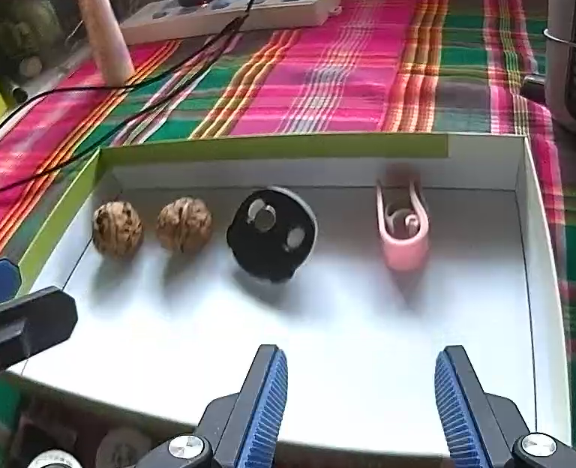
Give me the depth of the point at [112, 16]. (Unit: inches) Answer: 14.9 in
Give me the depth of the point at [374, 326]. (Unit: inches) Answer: 7.2 in
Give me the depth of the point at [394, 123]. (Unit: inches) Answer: 10.8 in
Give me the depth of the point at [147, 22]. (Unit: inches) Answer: 18.6 in
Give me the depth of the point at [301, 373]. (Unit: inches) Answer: 7.0 in
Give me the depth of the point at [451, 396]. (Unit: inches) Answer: 3.8 in
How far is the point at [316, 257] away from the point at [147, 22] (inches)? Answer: 15.8 in
